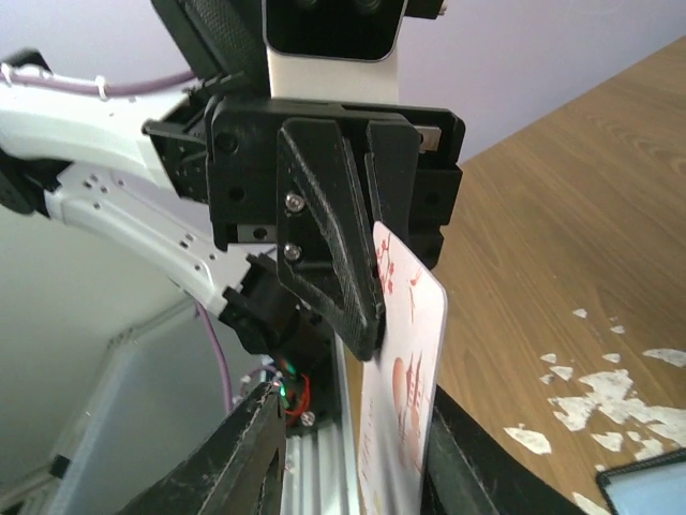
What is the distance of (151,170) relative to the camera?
0.976ft

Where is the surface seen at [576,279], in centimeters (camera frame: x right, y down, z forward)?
(22.2, 1.9, 39.9)

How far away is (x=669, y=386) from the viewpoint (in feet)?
0.969

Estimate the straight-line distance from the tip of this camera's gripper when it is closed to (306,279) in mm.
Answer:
57

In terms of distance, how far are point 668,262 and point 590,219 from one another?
0.095 meters

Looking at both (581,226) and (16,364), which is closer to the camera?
(581,226)

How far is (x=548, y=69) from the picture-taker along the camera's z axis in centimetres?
62.7

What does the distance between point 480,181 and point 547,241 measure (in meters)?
0.175

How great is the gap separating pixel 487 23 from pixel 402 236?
60.2 cm

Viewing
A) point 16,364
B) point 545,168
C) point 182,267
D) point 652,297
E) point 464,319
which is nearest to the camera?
point 652,297

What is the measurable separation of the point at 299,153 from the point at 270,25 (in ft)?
0.148

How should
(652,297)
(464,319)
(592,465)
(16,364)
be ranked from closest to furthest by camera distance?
(592,465) < (652,297) < (464,319) < (16,364)

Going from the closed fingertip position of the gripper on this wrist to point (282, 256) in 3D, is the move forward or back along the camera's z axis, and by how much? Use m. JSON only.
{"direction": "forward", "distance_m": 0.059}

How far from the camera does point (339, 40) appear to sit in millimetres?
141

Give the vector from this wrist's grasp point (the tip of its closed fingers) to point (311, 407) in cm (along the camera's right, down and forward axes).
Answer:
(-3.7, 12.9, 36.3)

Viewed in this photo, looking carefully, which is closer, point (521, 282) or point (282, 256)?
point (282, 256)

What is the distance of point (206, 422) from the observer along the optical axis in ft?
1.824

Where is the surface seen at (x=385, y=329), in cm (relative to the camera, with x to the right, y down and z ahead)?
(1.0, 1.7, 10.3)

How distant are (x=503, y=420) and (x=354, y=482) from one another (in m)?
0.144

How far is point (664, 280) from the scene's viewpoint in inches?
13.82

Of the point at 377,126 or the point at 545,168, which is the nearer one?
the point at 377,126

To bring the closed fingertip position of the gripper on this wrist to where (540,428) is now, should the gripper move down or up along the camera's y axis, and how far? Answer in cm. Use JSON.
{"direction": "down", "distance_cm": 9.8}

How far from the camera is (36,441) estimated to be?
101.1 centimetres

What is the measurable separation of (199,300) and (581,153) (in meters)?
0.486

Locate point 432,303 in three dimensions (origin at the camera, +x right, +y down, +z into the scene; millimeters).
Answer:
(15, 8, 73)

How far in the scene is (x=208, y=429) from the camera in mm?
544

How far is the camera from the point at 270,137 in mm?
146
